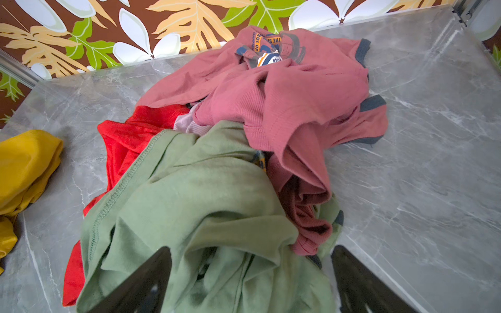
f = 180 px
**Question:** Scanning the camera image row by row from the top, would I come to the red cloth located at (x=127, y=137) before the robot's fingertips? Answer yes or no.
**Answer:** Yes.

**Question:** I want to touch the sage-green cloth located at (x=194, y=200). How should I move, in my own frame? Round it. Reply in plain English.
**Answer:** Roughly 0.04 m left, 0.01 m up and 0.03 m forward.

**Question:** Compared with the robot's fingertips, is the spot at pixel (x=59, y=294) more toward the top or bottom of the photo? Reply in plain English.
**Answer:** The spot at pixel (x=59, y=294) is closer to the bottom edge than the robot's fingertips.

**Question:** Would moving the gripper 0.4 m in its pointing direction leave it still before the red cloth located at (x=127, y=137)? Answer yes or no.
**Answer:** no

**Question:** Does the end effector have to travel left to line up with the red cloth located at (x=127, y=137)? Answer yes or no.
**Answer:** yes

